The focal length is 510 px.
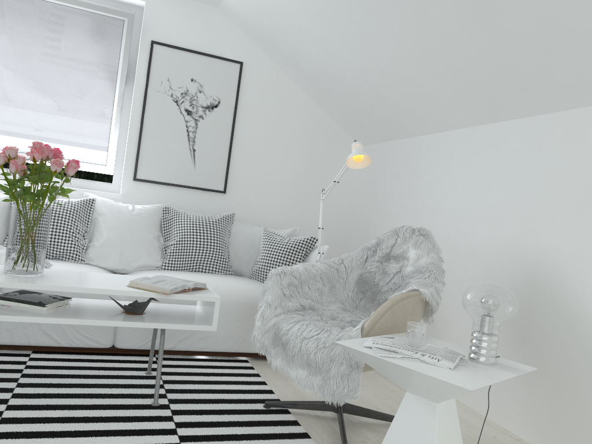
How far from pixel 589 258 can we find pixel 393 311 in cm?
95

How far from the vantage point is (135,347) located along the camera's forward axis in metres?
2.94

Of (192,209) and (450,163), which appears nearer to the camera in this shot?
(450,163)

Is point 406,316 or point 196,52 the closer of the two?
point 406,316

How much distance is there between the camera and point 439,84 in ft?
9.87

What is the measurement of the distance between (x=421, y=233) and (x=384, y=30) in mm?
1186

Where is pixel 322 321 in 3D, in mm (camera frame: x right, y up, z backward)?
(119, -442, -2274)

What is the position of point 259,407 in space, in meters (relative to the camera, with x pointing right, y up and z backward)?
(-0.17, -0.89, -2.46)

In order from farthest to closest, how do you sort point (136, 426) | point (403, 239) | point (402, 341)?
point (403, 239) > point (136, 426) > point (402, 341)

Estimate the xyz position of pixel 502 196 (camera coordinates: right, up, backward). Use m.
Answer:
(1.15, 0.14, -2.84)

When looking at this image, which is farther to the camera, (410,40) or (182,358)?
(182,358)

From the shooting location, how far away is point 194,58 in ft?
13.1

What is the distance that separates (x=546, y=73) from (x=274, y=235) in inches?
76.8

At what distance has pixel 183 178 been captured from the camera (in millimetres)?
4031

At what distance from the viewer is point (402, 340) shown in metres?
1.88

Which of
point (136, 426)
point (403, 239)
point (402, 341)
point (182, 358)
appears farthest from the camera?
point (182, 358)

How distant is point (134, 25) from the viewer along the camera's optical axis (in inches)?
157

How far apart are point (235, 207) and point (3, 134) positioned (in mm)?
1884

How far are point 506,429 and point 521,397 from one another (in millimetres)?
198

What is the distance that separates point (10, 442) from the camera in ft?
5.98

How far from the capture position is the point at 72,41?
3.75 m

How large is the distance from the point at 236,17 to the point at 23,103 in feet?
5.74

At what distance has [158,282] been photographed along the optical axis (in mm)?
2357
